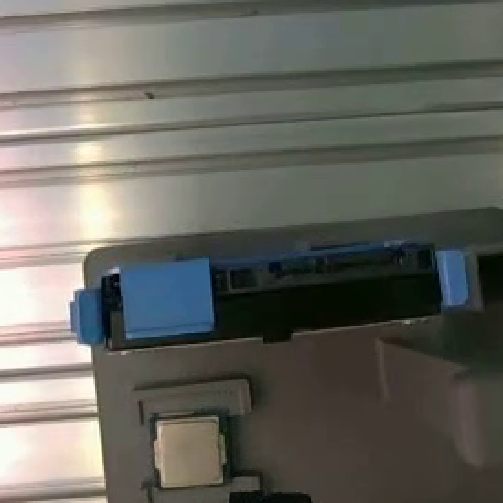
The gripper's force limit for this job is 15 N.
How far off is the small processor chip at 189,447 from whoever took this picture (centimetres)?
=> 34.7 cm.
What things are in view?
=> Grey holder, blue-and-black part, square chip, ribbed metal surface
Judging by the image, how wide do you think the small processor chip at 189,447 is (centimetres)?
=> 3.5 cm.
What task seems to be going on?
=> Handling computer parts
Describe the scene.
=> A dark grey holder sits on a ribbed, silvery metal surface. It holds a long black part with blue pieces on it, and a square silver chip rests in a slot below. A small black object pokes in at the bottom edge.
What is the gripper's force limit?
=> The force limit is 15 N.
